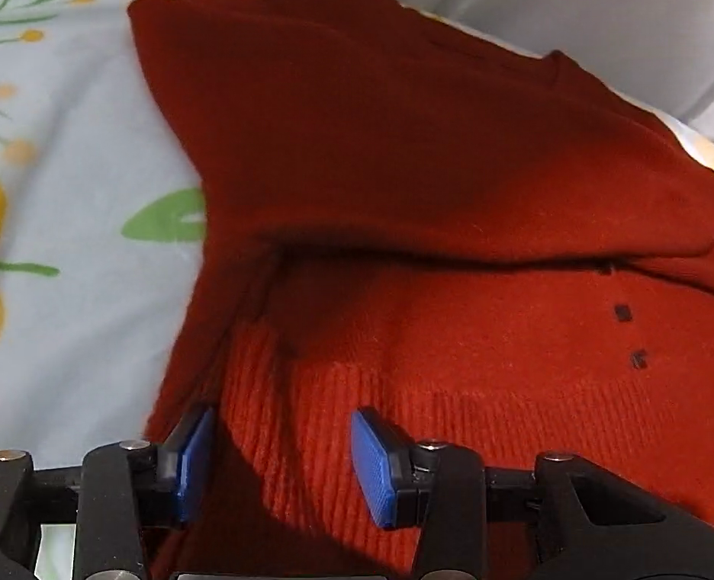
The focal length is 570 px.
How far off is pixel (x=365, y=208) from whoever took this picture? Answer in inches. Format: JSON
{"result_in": 8.8}
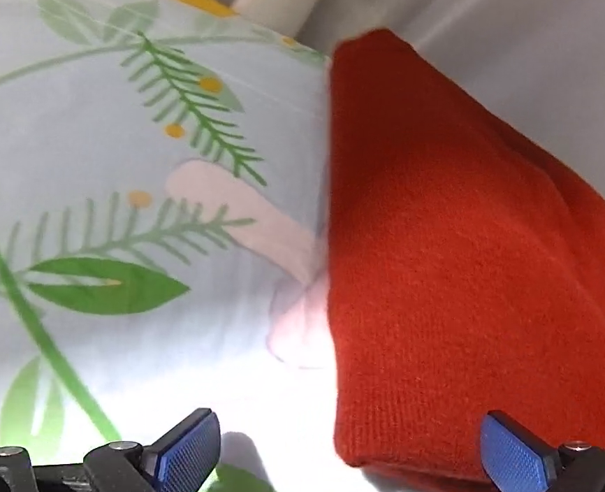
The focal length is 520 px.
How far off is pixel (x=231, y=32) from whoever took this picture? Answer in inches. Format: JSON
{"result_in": 12.1}
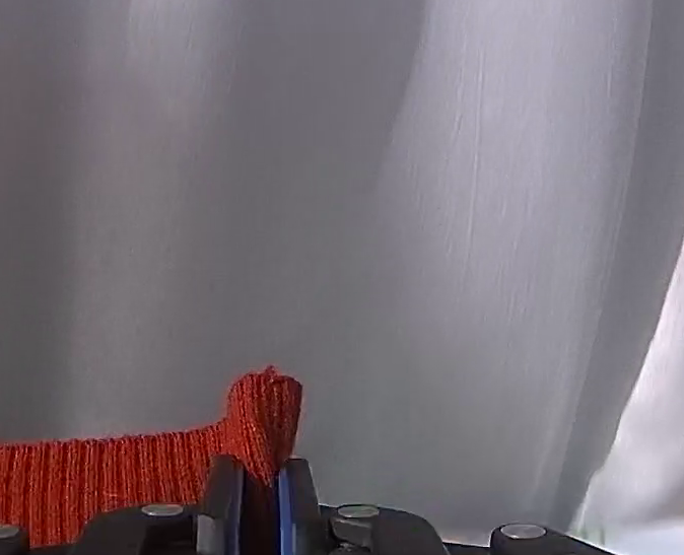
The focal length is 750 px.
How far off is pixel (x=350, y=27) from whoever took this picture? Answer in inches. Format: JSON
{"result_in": 9.7}
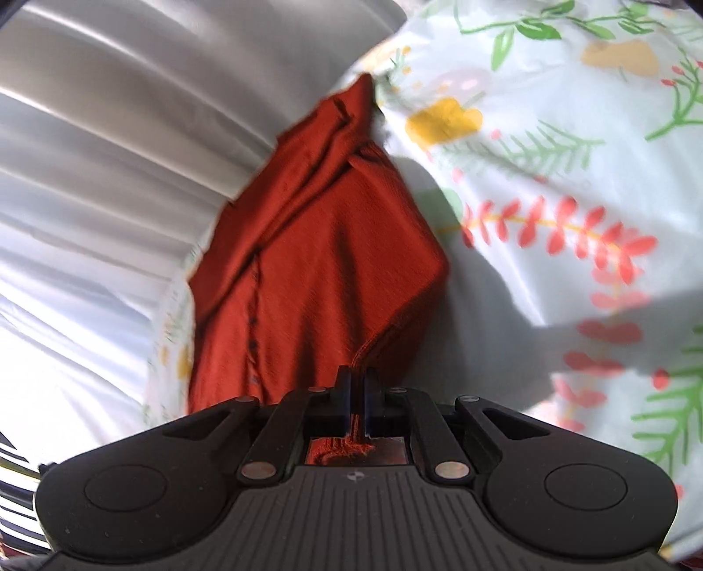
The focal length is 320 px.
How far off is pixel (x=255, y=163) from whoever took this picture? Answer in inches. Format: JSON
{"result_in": 21.8}
